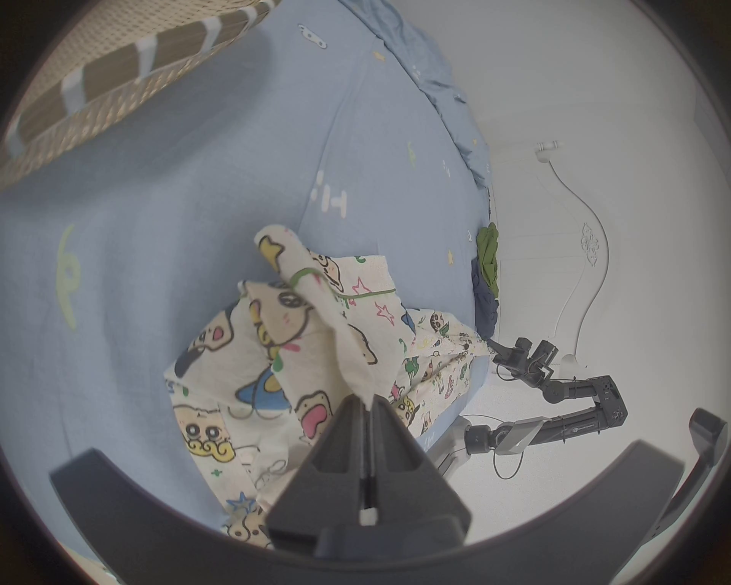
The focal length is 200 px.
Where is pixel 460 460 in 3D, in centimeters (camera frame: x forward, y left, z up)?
(40.5, -26.1, -45.6)

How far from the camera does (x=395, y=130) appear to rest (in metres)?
0.26

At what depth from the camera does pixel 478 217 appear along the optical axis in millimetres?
701

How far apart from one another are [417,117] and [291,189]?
15.53 inches

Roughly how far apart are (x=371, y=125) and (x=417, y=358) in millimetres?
324

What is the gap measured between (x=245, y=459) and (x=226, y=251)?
0.441ft

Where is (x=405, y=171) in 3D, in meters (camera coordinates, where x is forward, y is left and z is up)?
(0.272, -0.063, 0.187)

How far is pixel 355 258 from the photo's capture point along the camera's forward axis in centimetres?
18.0

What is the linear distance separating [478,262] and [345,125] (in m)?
0.60

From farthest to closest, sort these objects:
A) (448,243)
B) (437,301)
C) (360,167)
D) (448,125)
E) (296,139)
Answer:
1. (448,125)
2. (448,243)
3. (437,301)
4. (360,167)
5. (296,139)

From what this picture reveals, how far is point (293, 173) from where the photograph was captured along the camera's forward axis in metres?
0.14

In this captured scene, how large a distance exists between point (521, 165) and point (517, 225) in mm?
443

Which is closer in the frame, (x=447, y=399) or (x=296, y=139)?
(x=296, y=139)

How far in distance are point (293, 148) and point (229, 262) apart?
10.6 cm

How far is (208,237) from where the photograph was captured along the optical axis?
9.5 cm

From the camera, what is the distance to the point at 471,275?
22.10 inches

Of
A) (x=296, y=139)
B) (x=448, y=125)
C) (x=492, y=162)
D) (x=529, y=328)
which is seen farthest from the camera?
(x=492, y=162)

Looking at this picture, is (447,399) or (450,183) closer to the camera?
(447,399)

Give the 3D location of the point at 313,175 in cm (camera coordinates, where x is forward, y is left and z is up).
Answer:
(15.0, 4.4, 10.0)

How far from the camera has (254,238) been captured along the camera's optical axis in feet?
0.39

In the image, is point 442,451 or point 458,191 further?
point 458,191

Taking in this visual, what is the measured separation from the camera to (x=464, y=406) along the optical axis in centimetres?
56.2

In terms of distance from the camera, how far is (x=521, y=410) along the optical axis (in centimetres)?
74.4
